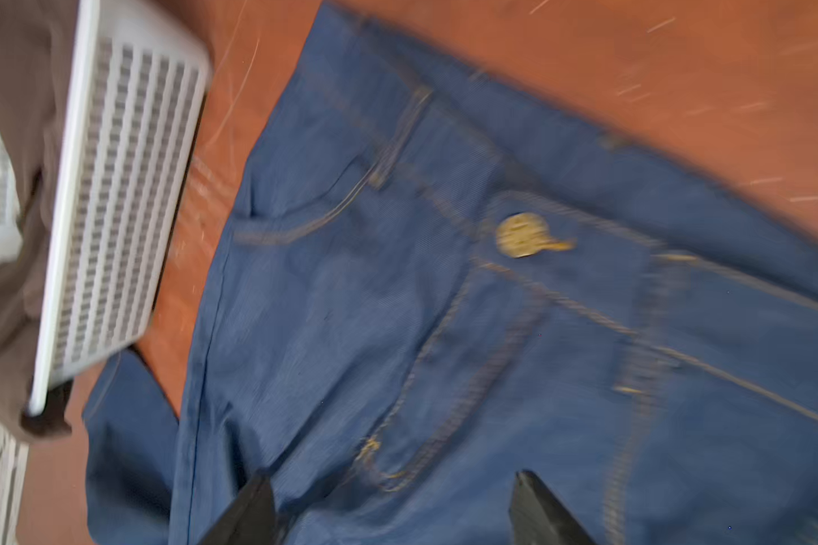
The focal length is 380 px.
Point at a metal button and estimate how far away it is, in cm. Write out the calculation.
Position in the image: (521, 233)
Edges: (530, 212), (537, 253)
Apparent size = sqrt((537 - 530)**2 + (253 - 212)**2) = 42 px
Actual size ~ 2.0 cm
Distance from the camera = focal length * actual size / apparent size = 380 * 2.0 / 42 = 18.1 cm
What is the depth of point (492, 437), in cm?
21.7
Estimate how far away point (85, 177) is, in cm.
25.5
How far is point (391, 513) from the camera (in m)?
0.26
